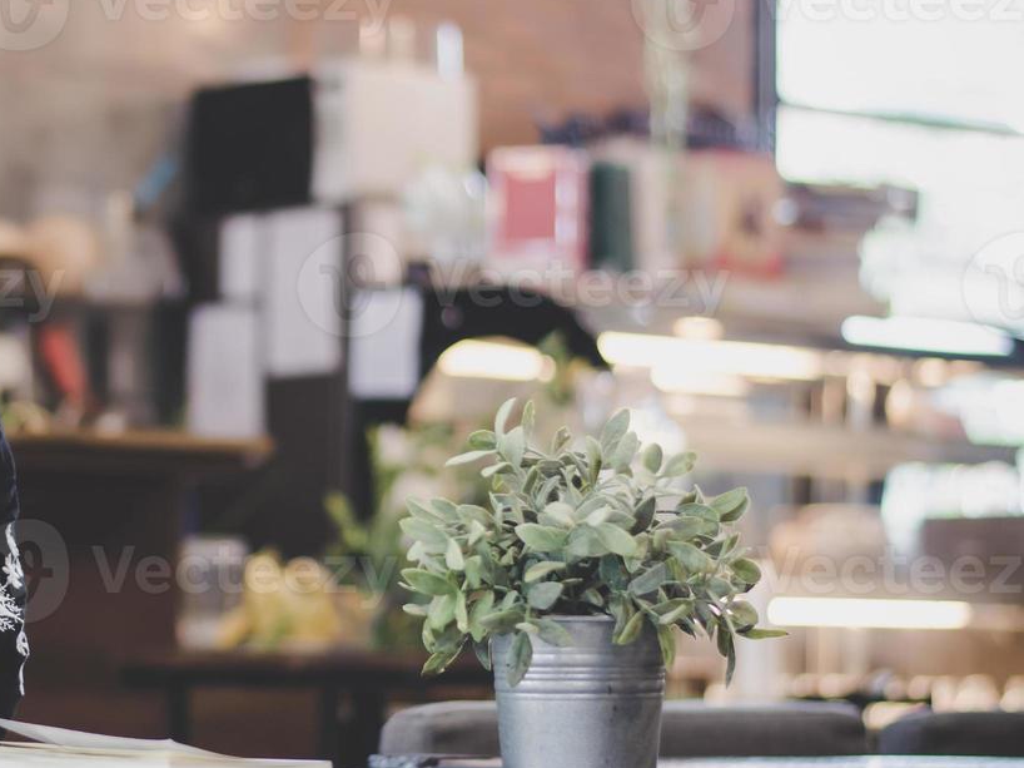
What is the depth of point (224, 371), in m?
8.42
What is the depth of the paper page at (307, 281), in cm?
810.1
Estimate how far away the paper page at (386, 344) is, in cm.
784.4
